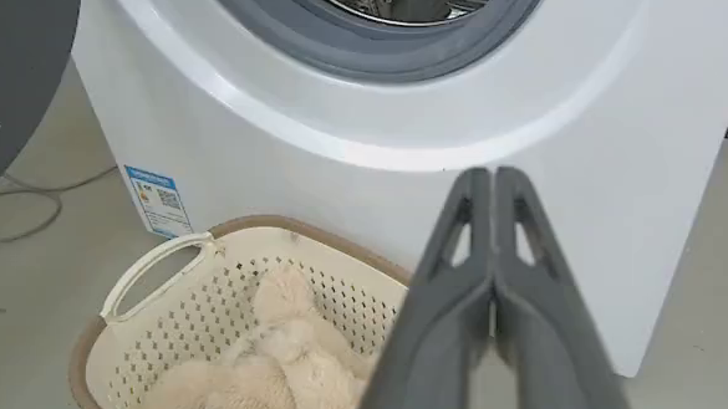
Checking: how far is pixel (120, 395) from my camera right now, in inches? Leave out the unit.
22.8
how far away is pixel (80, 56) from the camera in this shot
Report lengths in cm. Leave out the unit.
64.4
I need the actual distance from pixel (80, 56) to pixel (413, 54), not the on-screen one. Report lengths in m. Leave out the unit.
0.355
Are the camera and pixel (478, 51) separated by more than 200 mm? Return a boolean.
true
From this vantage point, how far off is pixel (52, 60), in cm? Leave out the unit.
53.7
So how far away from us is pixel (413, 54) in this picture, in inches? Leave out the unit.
18.9
